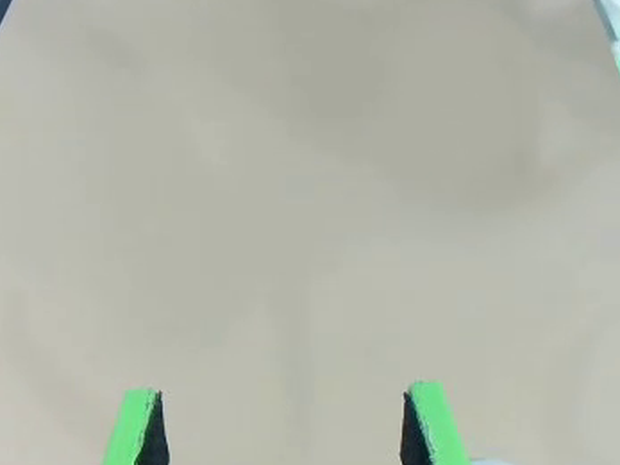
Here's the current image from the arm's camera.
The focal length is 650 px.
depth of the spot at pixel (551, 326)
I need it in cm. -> 44.0 cm, roughly.
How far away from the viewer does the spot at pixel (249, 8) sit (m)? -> I'd say 0.573 m.
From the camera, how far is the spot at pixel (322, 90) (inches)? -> 20.8 in, roughly.
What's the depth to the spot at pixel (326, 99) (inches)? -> Estimated at 20.6 in.
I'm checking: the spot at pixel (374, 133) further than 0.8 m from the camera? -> No.
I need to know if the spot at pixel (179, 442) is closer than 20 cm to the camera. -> No.
